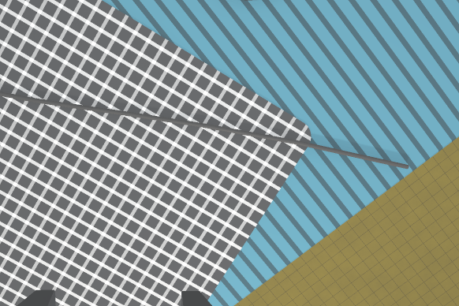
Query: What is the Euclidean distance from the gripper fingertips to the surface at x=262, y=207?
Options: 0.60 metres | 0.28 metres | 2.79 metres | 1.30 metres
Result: 0.28 metres
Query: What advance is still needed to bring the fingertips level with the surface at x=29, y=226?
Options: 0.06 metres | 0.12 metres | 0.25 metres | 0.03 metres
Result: 0.25 metres
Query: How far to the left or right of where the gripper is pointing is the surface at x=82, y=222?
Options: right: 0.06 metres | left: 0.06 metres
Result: left: 0.06 metres
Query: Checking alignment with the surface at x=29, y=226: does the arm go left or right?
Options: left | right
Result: left
